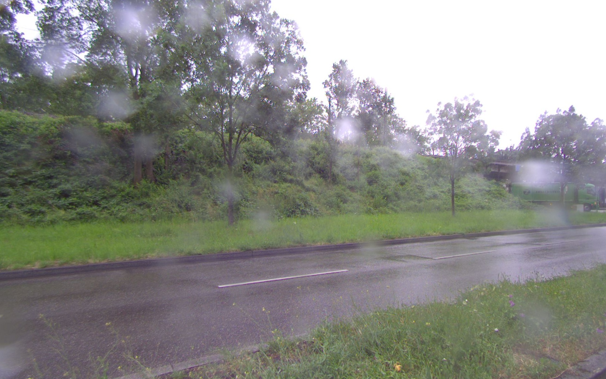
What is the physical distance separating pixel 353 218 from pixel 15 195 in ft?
47.1

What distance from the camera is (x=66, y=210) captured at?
1325 centimetres

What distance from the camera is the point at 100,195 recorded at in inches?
598

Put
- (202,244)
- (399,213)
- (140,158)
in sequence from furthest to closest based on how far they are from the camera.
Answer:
1. (399,213)
2. (140,158)
3. (202,244)

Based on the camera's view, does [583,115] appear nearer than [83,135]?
No

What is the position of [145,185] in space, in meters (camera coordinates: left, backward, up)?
(7.97, -16.75, 0.20)

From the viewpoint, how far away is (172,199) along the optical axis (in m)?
16.0

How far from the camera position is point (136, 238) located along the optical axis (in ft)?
33.8

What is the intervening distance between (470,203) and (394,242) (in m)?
16.8

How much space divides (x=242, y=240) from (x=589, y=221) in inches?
944

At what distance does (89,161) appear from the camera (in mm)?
17290

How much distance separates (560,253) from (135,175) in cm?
1800

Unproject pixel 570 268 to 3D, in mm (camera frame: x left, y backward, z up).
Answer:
(-5123, -6345, -1457)

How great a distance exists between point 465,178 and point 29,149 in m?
34.8

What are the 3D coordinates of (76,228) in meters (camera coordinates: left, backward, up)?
(7.75, -11.29, -1.29)

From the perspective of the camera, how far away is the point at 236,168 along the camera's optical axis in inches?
815

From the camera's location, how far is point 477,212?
903 inches

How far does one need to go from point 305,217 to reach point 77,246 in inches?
392

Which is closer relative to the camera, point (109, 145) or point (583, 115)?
point (109, 145)

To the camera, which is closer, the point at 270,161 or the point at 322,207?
the point at 322,207

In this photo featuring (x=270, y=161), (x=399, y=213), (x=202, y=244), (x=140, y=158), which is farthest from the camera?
(x=270, y=161)

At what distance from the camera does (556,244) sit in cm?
1094

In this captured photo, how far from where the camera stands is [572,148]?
2740 cm
